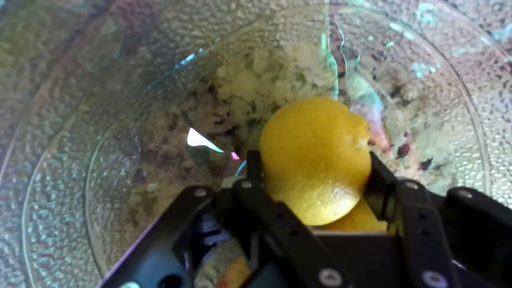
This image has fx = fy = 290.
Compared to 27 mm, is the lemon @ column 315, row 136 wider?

yes

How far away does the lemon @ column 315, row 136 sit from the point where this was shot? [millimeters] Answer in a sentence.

The lemon @ column 315, row 136 sits about 139 mm away.

